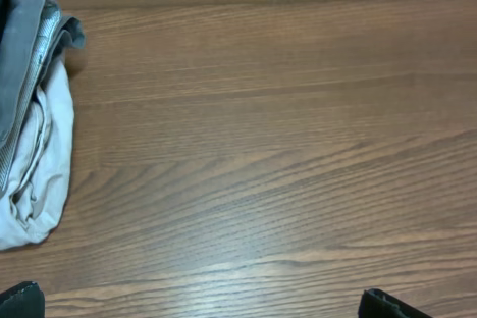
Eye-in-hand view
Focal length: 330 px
how much to nudge the hand left or right for the cloth @ x=19, y=214 Answer: 17.0 cm left.
Along the line the hand is pointing, how far ahead of the fingertips does the cloth @ x=19, y=214 lie? Answer: 19.1 cm.
